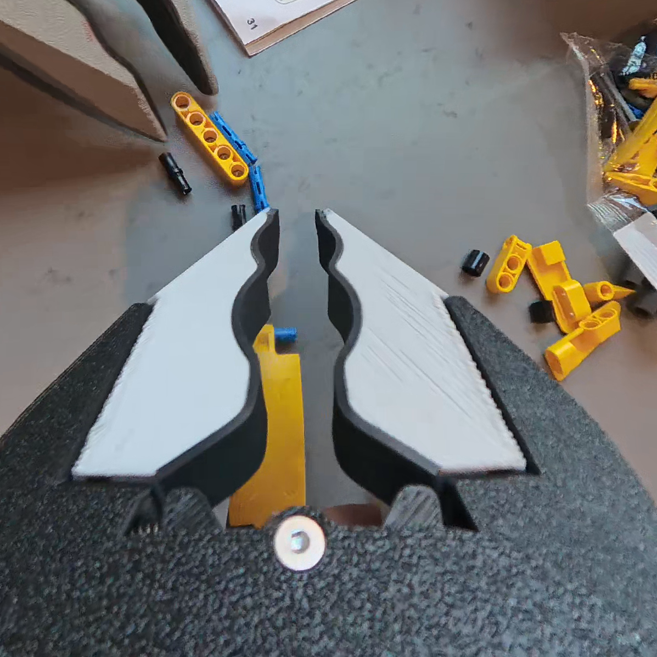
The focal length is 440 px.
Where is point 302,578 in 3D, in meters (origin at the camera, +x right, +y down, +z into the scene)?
(-0.004, 0.027, 0.056)

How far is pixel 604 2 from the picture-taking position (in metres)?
0.188

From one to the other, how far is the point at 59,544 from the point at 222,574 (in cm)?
2.2

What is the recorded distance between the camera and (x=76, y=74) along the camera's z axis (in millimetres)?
113

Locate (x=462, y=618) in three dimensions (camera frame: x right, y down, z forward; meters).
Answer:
(0.013, 0.029, 0.052)

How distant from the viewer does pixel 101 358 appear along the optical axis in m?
0.080

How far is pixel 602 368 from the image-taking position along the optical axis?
18.7cm

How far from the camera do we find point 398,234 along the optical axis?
6.70 inches

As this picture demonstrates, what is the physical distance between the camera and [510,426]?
0.075 meters

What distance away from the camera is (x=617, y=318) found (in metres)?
0.177

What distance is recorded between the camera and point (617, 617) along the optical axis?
0.057 m

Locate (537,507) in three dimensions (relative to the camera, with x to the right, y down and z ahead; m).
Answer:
(0.027, 0.022, 0.066)

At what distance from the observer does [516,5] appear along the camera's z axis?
0.588ft
